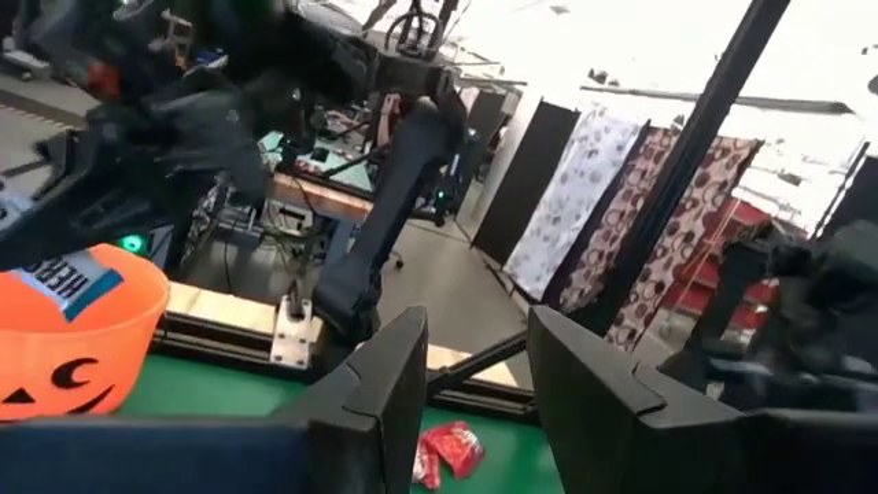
Operator: I'm curious how wide the red packet located at column 453, row 439 is.
Robot: 6.8 centimetres.
Operator: What's the z-distance of the orange bucket from the camera?
Robot: 35.7 centimetres.
Operator: What's the camera depth reading for the red packet located at column 453, row 439?
Robot: 58.8 centimetres.
